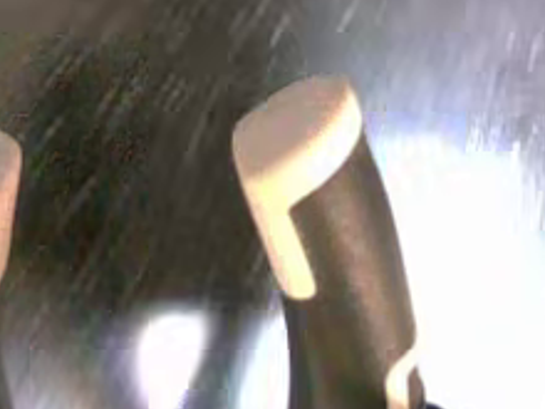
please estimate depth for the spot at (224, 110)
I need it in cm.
Approx. 12.7 centimetres.
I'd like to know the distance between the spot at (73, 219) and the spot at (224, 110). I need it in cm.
Approx. 3.0 centimetres.
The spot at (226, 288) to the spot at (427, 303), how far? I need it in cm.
Approx. 3.3 centimetres.
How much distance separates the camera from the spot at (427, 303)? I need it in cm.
Approx. 14.1 centimetres.
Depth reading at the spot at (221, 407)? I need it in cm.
Approx. 14.1 centimetres.
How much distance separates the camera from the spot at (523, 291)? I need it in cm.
Approx. 14.3 centimetres.
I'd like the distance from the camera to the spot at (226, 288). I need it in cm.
Approx. 13.6 centimetres.
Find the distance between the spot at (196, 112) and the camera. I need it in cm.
Approx. 12.7 centimetres.
